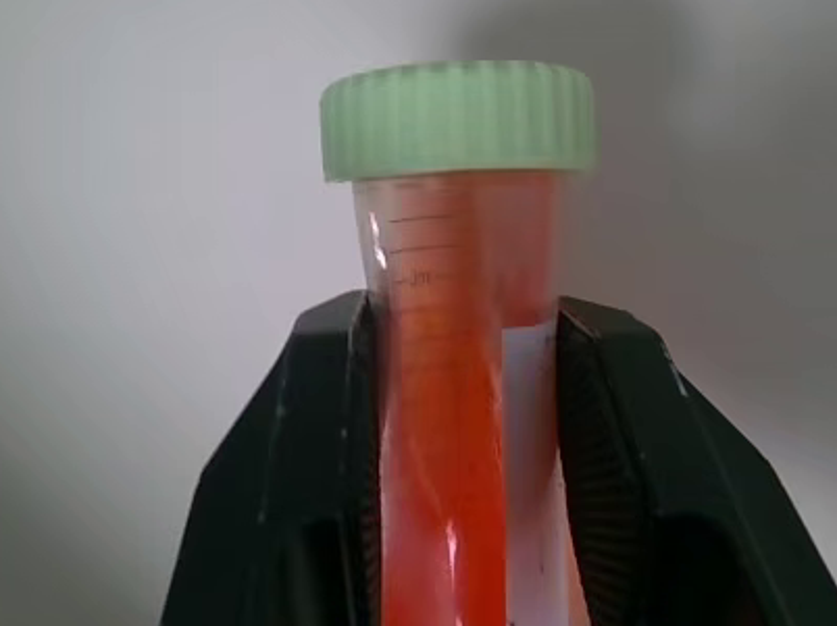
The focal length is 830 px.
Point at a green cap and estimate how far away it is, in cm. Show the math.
Location: (450, 115)
Edge pixels: (323, 124), (592, 112)
Apparent size = sqrt((592 - 323)^2 + (124 - 112)^2) = 269 px
Actual size ≈ 3.0 cm
Distance from the camera = focal length * actual size / apparent size = 830 * 3.0 / 269 = 9.3 cm
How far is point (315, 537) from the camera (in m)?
0.065
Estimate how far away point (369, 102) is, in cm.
8.8
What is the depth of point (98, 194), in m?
0.145
